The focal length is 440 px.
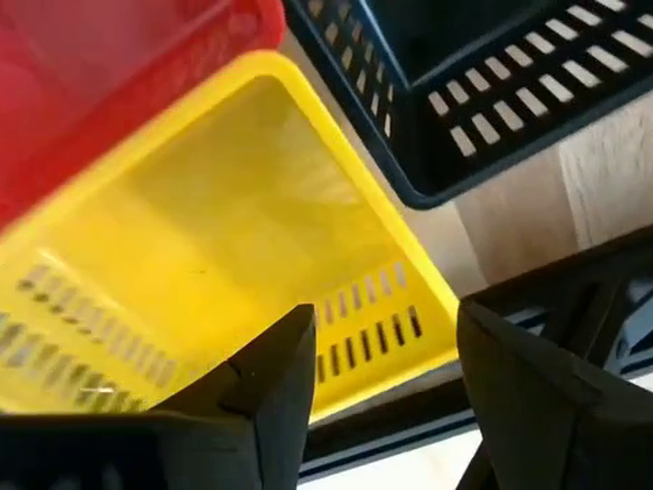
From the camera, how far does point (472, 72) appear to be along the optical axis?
0.493ft

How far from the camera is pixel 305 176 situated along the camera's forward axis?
0.554 ft

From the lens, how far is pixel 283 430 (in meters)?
0.07

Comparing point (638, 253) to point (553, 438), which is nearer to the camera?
point (553, 438)

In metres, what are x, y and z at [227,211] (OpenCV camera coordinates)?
(-0.039, -0.013, 0.178)

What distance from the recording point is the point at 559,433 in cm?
6.2

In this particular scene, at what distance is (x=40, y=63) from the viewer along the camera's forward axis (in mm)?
147

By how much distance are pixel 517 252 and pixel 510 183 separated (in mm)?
36

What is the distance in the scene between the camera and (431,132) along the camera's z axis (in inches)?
6.21

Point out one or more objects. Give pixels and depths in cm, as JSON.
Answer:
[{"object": "yellow basket", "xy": [199, 266], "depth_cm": 19.3}]

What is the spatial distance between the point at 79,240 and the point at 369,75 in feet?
0.43

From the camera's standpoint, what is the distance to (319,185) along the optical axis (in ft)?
0.56

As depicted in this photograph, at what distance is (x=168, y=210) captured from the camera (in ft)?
0.58

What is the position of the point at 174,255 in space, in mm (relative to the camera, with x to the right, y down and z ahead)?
(-63, 4, 189)

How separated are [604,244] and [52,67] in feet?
0.73

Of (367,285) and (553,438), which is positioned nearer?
(553,438)

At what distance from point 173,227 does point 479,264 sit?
0.434ft
